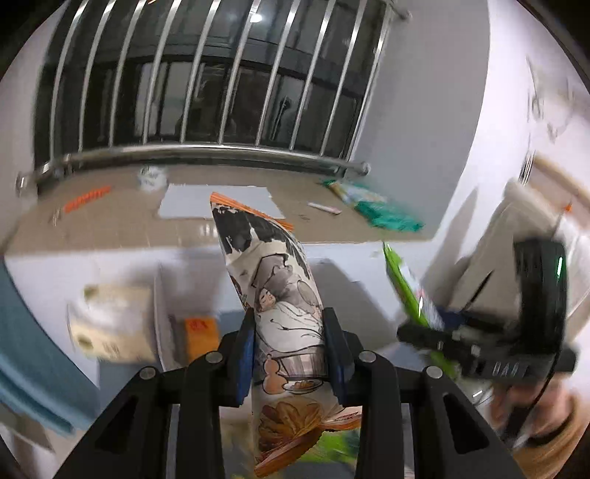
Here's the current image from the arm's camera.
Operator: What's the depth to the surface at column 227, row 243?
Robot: 127 millimetres
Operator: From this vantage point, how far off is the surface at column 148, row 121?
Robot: 494 millimetres
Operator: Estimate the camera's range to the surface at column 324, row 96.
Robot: 677 millimetres
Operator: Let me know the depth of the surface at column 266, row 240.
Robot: 125 millimetres
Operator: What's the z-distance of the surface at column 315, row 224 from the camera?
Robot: 507 millimetres
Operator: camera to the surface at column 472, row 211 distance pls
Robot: 665 millimetres
